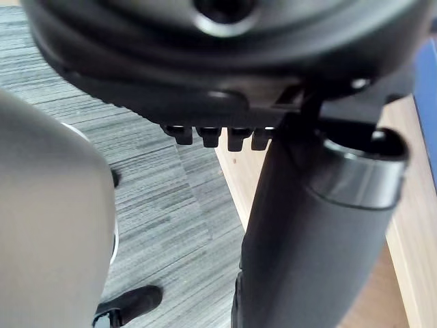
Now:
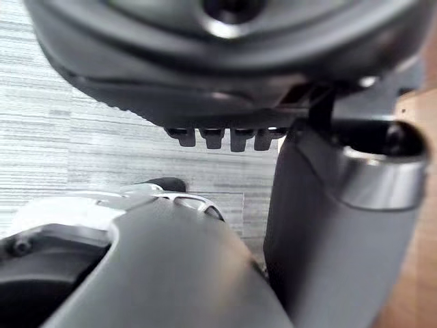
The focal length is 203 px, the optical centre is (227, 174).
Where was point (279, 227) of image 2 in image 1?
on the gripper
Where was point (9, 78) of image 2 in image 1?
out of view
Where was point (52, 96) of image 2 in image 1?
out of view
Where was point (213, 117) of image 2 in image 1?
on the gripper
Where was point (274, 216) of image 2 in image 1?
on the gripper
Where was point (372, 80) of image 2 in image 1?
moved
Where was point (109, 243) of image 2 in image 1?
out of view
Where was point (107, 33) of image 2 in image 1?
moved
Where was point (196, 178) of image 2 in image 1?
[118, 156]
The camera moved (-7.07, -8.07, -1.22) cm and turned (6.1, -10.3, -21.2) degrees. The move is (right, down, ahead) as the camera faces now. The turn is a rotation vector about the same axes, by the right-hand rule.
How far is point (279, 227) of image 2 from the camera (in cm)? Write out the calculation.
Match in image 1: it moves with the camera, so can't triangulate
Estimated depth ≈ 6.2 cm
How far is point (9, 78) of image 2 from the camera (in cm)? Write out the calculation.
Match in image 1: out of view, so can't triangulate
Estimated depth ≈ 47.6 cm
